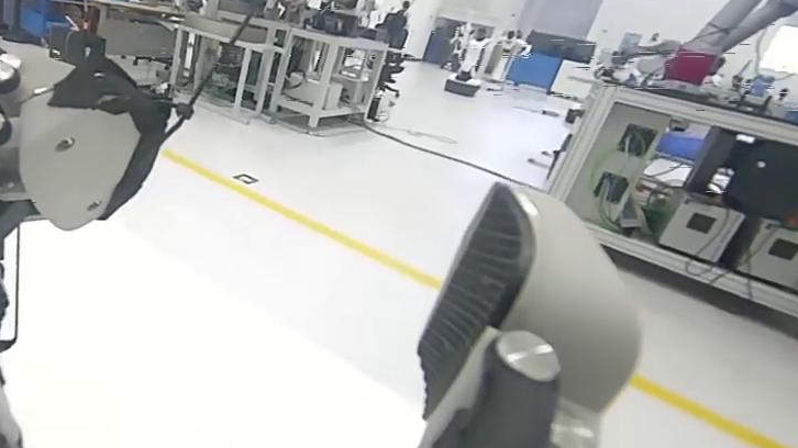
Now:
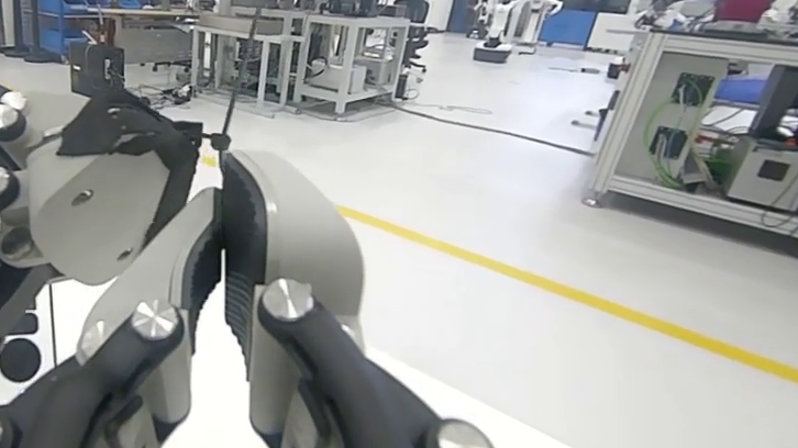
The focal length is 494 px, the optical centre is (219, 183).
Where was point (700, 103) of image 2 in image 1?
[643, 154]
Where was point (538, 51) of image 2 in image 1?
[504, 89]
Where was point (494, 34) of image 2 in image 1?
[466, 68]
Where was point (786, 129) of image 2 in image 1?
[716, 186]
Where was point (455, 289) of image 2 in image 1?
[403, 306]
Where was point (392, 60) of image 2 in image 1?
[368, 82]
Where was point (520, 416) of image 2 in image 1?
hidden
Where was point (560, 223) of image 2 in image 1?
hidden
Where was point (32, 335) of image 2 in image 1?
out of view
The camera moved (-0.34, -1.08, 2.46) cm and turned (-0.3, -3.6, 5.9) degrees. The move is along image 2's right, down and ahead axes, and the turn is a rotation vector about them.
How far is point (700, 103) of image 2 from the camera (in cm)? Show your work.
In image 1: (643, 154)
Lens distortion: small
Without the rotation = (643, 154) rotated by (0.3, 3.6, -5.9) degrees = (694, 102)
Disparity in x = 694 - 700 = -6 px, too small to triangulate
Depth by eye ≈ 240.4 cm
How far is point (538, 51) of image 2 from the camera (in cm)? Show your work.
In image 1: (504, 89)
Lens distortion: small
Without the rotation = (504, 89) rotated by (0.3, 3.6, -5.9) degrees = (535, 51)
Disparity in x = 535 - 538 = -3 px, too small to triangulate
Depth by eye ≈ 603.2 cm
